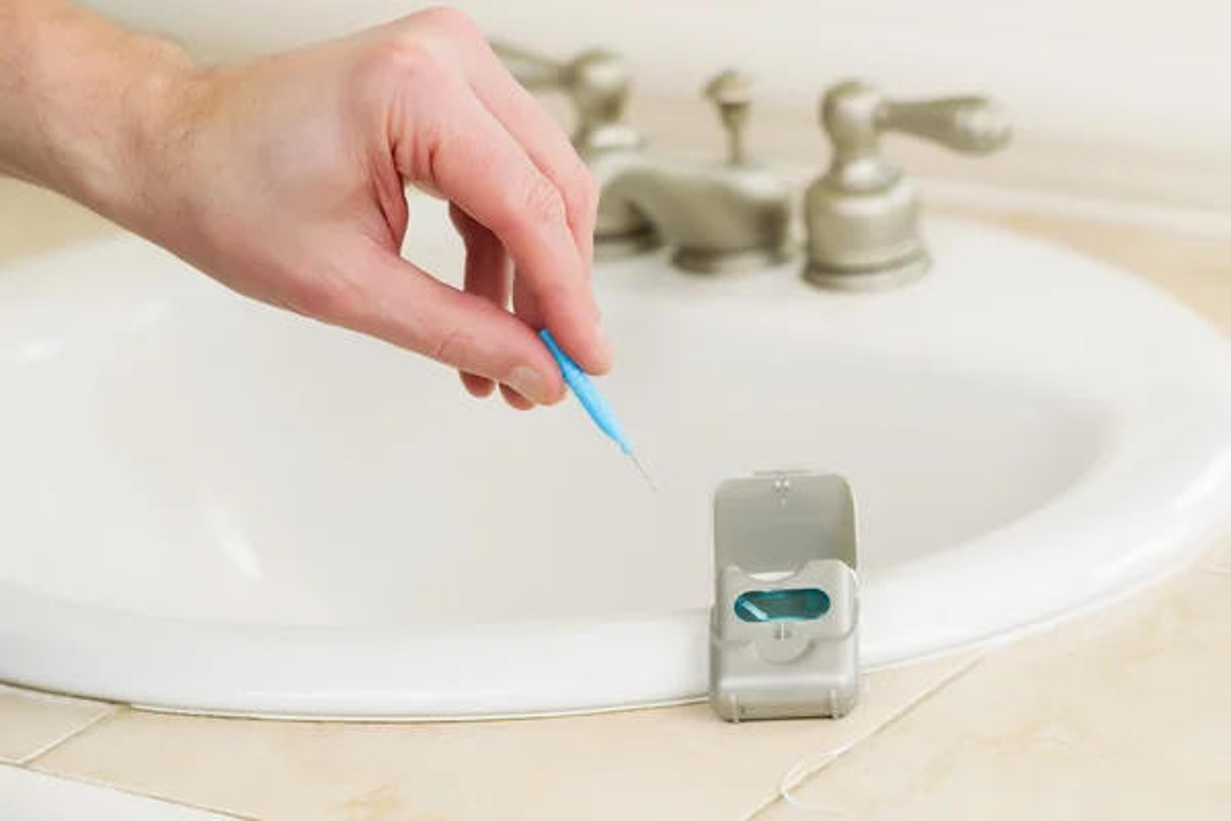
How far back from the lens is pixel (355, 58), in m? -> 1.04 metres
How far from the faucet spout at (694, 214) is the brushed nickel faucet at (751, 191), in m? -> 0.03 metres
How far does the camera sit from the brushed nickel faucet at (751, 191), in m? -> 1.37 metres
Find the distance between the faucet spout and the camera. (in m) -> 1.38 metres
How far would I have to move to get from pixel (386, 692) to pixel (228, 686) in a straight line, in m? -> 0.06 metres
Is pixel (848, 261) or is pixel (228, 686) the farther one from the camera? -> pixel (848, 261)
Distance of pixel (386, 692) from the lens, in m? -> 1.04 metres
